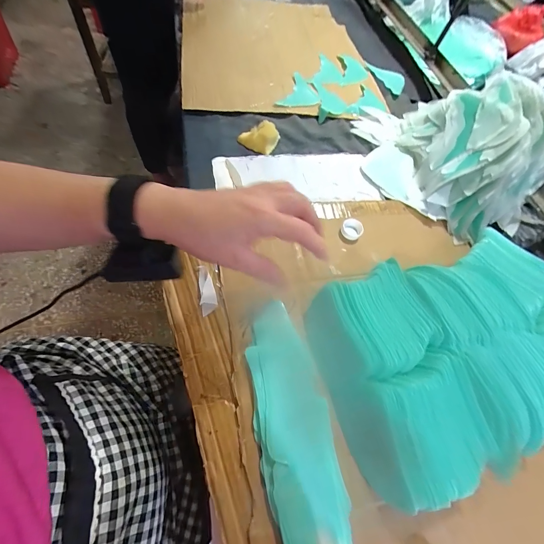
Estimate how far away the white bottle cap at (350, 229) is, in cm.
45.8
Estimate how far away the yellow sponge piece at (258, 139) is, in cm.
55.0
